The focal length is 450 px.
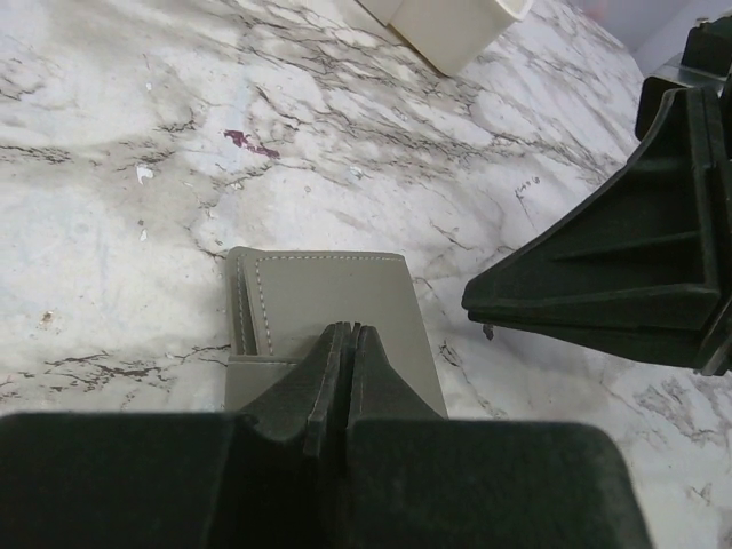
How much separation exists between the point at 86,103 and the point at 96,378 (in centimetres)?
10.5

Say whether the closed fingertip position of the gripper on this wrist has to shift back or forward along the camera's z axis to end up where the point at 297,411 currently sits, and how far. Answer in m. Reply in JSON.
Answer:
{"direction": "back", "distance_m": 0.071}

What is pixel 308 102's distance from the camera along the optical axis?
0.764 feet

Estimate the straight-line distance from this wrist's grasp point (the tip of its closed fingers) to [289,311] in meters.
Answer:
0.022

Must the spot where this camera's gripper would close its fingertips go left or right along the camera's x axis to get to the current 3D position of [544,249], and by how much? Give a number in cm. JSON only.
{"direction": "right", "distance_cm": 7.4}

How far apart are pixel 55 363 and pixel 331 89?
19.0 centimetres

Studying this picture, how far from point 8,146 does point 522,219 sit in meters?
0.265

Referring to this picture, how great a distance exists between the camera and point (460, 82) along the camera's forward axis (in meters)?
0.337

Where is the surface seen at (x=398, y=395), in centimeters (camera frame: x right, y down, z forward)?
(0.6, 2.2, 8.7)

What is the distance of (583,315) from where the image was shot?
155 millimetres

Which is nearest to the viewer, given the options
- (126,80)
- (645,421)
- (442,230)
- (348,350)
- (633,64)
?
(348,350)

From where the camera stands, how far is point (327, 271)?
6.47 inches

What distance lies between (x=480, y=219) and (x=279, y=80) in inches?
5.39

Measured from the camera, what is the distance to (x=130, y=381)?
0.135m

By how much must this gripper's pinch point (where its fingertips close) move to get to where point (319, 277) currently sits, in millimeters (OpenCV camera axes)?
(-11, -20, 13)

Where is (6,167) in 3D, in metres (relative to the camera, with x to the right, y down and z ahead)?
(-0.117, -0.036, 0.142)

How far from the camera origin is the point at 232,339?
151 mm

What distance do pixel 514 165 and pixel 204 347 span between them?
0.258m

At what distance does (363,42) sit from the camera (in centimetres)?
28.7

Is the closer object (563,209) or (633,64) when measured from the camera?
(563,209)

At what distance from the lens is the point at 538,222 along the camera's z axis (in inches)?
11.99

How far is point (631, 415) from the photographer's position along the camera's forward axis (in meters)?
0.264

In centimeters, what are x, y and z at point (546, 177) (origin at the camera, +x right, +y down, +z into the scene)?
(13.5, -7.8, 34.1)

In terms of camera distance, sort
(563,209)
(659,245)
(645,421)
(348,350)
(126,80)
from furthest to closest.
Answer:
(563,209)
(645,421)
(126,80)
(659,245)
(348,350)

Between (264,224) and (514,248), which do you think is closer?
(264,224)

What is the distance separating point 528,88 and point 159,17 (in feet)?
1.054

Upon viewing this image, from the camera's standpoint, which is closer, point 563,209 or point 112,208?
point 112,208
